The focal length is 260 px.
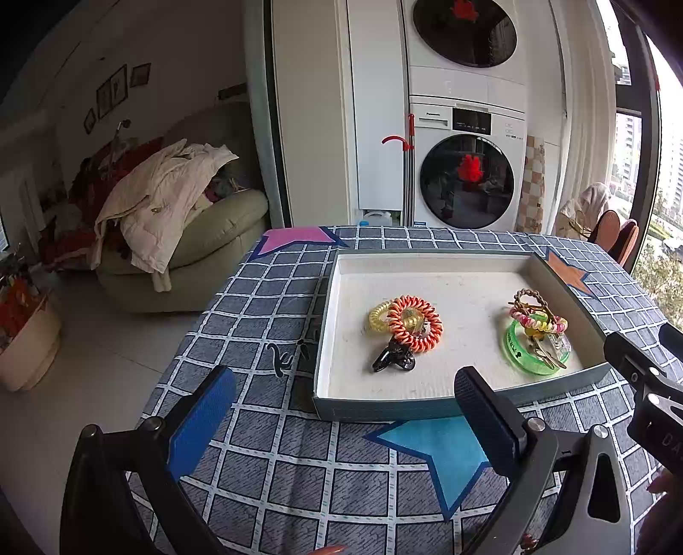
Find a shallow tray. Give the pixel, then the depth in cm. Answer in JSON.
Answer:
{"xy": [427, 404], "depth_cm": 16.0}

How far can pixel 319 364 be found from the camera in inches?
7.52

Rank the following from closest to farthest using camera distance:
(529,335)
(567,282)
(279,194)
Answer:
(529,335) < (567,282) < (279,194)

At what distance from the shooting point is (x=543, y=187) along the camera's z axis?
1047 millimetres

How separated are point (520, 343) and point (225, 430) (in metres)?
0.27

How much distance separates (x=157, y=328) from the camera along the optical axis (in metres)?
1.07

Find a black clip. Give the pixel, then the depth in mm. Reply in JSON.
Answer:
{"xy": [394, 359], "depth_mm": 216}

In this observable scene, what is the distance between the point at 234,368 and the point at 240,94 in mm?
2020

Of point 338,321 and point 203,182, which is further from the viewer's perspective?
point 203,182

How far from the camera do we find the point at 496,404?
2.92 inches

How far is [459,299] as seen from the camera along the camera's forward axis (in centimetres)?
28.8

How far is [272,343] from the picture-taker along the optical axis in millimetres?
259

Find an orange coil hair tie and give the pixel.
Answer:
(415,318)

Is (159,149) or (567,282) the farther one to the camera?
(159,149)

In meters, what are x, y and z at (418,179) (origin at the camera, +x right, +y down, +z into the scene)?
(0.360, -0.545, 1.154)

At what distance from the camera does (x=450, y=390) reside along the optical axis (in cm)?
19.5

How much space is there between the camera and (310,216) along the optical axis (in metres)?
1.09

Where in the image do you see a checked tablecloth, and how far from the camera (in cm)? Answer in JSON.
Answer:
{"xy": [265, 307], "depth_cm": 31.1}

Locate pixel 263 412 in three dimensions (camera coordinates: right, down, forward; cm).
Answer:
(-6.6, 9.8, 19.3)

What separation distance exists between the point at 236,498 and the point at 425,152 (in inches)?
51.84

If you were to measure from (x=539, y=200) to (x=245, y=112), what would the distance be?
1.67m
